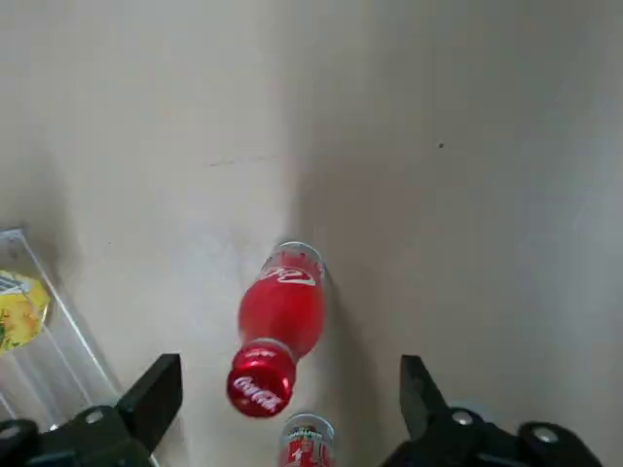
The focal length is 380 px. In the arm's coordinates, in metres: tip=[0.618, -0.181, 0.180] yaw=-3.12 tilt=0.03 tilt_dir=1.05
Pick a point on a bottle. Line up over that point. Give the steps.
Bottle: pixel (282, 306)
Going straight down, the gripper lands at: (294, 351)
Error right in the picture ≈ -0.010 m
Error up in the picture ≈ 0.006 m
Picture right, in the arm's axes = (cos(yaw), sin(yaw)) = (cos(-3.12), sin(-3.12)) = (-1.000, -0.022)
Picture up, in the arm's axes = (-sin(yaw), cos(yaw)) = (0.022, -1.000)
Move = error right × picture right + error up × picture up = -0.010 × (-1.000, -0.022) + 0.006 × (0.022, -1.000) = (0.010, -0.006) m
Goal = tip + move = (0.618, -0.181) + (0.010, -0.006) = (0.628, -0.187) m
Distance to move = √(0.010² + (-0.006)²) = 0.012 m
Lined up before moving (within 0.02 m)? 0.012 < 0.02, so yes
